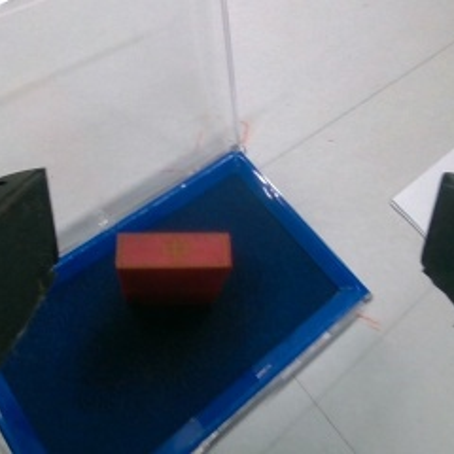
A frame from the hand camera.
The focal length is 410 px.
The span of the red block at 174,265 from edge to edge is 0.034 m.
